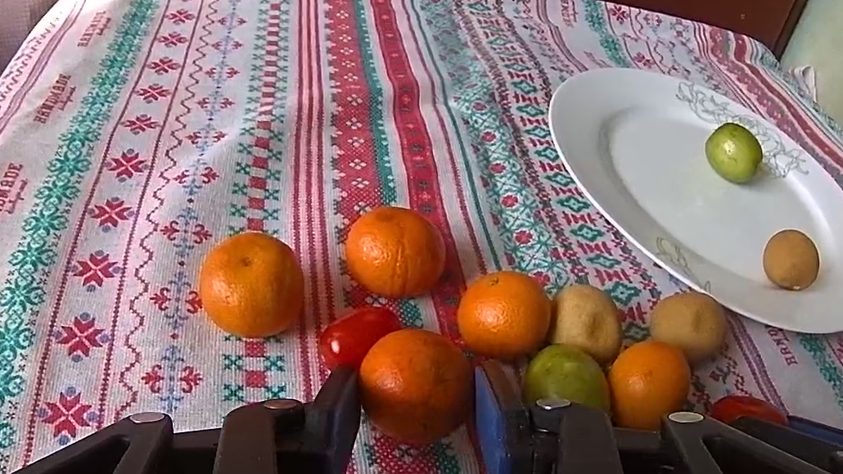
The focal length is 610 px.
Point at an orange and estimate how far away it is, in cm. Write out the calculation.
Position in the image: (416, 384)
Endpoints: (415, 329), (415, 445)
Apparent size = 445 - 329 = 116 px
Real size ≈ 2.9 cm
Distance from the camera = focal length * real size / apparent size = 610 * 2.9 / 116 = 15.2 cm
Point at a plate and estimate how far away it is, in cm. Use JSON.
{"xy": [633, 189], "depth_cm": 28.1}
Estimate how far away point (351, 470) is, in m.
0.161
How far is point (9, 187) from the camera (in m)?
0.206
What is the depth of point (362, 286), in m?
0.212
